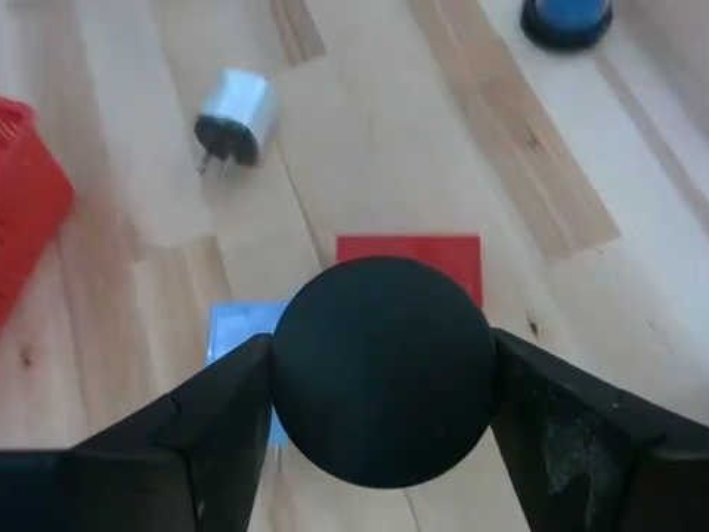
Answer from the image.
[request] Which one's nearer, the point at [497, 52] or the small jar at [378, 368]?
[reply] the small jar at [378, 368]
[request] How much depth separates the point at [387, 436] from the point at [257, 201]?
[reply] 14.7 centimetres
[request] From where this photo was taken, how far away is the point at [610, 243]?
[reply] 21.9 centimetres
[request] Please tell me the depth of the point at [629, 154] as seen from the camera.
[reply] 23.2 centimetres
[request] camera to the point at [423, 48] distance pls
[reply] 26.1 centimetres
[request] How far is the point at [423, 48] from the point at [628, 348]?
[reply] 18.1 centimetres
[request] please estimate depth for the point at [628, 348]
[reply] 20.3 centimetres
